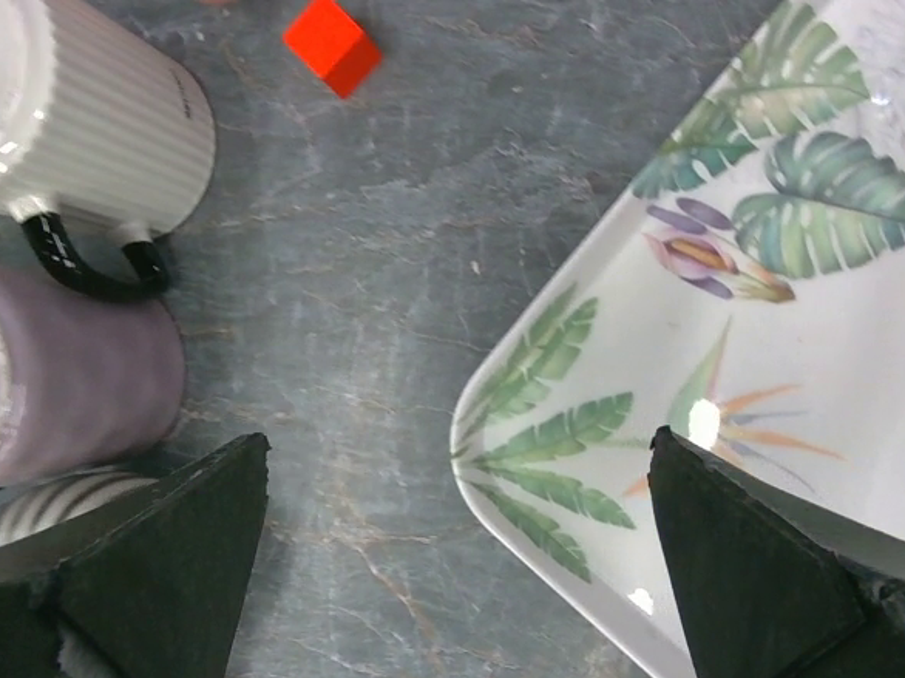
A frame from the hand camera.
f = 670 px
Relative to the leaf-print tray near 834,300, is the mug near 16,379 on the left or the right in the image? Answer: left
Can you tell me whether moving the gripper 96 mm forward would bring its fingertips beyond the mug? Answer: Yes
